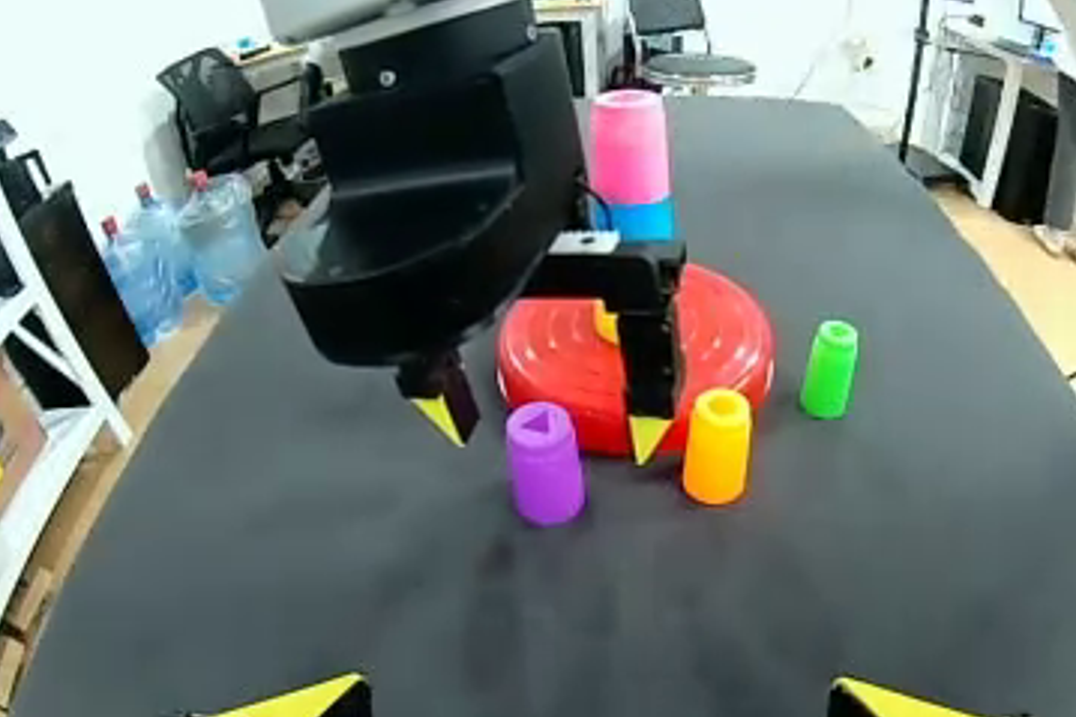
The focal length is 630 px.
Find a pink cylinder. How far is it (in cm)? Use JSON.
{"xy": [630, 172], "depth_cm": 29.6}
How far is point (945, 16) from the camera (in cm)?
196.6
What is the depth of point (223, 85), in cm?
189.1
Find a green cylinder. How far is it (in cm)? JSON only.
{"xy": [837, 340], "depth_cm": 31.9}
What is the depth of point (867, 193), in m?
0.568
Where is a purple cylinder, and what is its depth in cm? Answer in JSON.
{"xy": [543, 445], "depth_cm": 28.0}
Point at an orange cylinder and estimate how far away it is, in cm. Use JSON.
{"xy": [723, 415], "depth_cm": 29.6}
